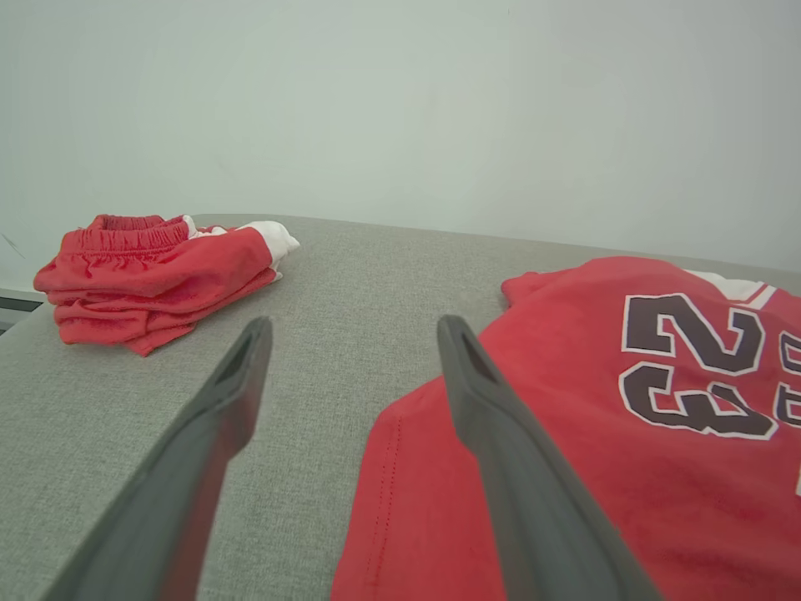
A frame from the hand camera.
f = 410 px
Query: If the image were cropped to keep only x >= width / 2, would the red cloth at pixel (135, 280) be cut out?
Result: Yes
Query: If a hand at the photo's centre reaches for the red cloth at pixel (135, 280), does it go right or left?
Result: Left
